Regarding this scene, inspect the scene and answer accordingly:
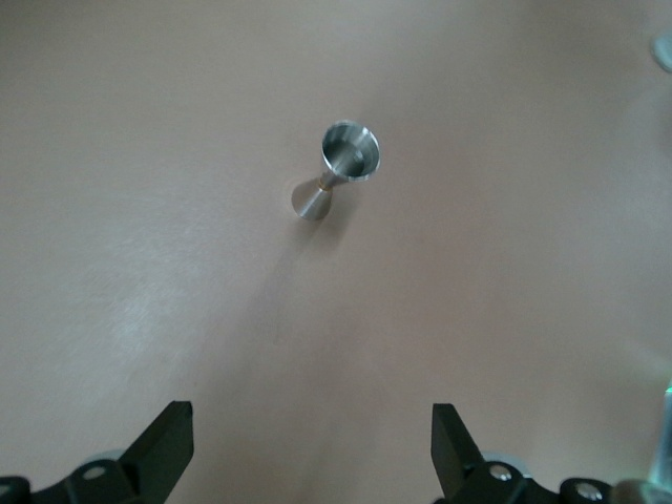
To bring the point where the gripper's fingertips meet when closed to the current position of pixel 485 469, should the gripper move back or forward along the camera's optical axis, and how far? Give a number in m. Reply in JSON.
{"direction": "back", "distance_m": 0.059}

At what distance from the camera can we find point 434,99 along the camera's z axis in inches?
19.42

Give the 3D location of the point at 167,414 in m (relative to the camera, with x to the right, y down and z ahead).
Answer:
(-0.058, 0.053, 0.136)

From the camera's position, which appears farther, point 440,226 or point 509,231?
point 509,231

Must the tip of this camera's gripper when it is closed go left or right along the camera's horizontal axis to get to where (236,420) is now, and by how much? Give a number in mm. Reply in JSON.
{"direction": "left", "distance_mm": 79}

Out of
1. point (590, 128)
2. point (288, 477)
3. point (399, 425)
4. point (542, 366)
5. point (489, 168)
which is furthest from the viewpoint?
point (590, 128)

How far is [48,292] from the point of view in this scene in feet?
1.057

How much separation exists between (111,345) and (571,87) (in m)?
0.661

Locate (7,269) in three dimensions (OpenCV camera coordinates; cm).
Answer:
(-26.0, 1.0, 31.6)

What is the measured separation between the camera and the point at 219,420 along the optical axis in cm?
34.6

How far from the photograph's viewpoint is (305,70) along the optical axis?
0.440 m

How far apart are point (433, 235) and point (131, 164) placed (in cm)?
31.1

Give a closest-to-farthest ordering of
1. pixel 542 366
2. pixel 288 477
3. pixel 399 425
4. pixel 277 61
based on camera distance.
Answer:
pixel 288 477
pixel 399 425
pixel 277 61
pixel 542 366

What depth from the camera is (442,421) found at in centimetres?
13.3

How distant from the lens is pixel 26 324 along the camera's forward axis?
31.3cm

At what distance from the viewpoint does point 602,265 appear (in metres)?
0.535

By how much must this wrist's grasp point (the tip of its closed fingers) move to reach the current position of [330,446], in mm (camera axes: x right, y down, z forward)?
(2, 113, 209)

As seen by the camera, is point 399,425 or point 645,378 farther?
point 645,378

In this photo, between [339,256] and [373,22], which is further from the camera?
[373,22]

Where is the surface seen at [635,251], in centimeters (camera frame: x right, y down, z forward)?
(41.3, -0.7, 56.2)

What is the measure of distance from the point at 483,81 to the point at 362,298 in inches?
13.26

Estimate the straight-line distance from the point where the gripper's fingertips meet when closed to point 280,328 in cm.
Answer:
21.9

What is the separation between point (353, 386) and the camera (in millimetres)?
391

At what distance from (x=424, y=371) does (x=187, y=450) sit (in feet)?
1.022

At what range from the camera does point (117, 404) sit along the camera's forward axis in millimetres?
323

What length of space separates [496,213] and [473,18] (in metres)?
0.274

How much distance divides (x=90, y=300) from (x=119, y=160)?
0.126m
